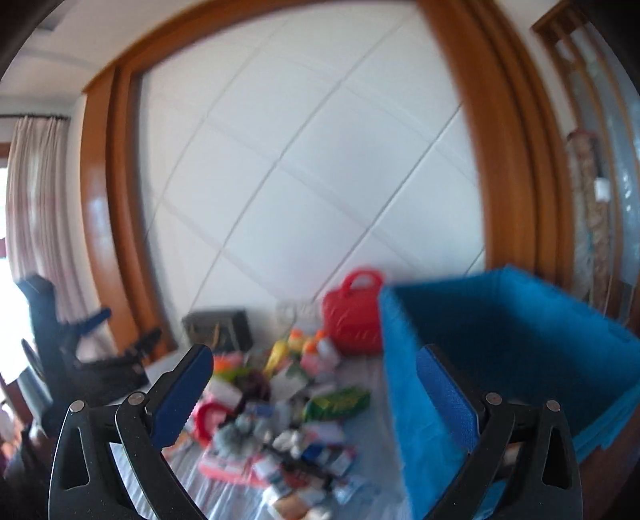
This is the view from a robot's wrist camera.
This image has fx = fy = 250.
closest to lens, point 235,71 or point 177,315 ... point 235,71
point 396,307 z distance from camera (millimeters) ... 474
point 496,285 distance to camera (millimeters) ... 571
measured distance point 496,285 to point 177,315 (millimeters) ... 1308
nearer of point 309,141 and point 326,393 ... point 326,393
